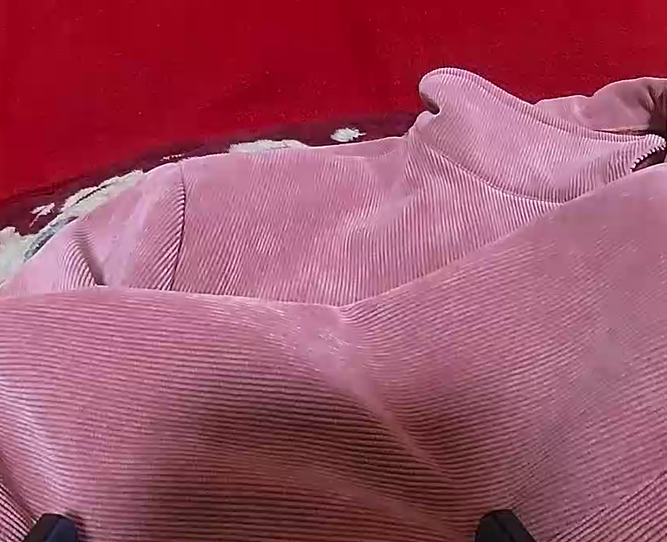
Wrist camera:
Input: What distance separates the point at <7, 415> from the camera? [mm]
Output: Roughly 106 millimeters.
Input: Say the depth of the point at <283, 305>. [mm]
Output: Somewhere near 150 millimeters.
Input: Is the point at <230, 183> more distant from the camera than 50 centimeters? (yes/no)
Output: no
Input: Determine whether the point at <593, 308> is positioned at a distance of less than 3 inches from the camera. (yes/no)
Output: no
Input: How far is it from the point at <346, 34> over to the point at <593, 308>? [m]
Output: About 0.297 meters.
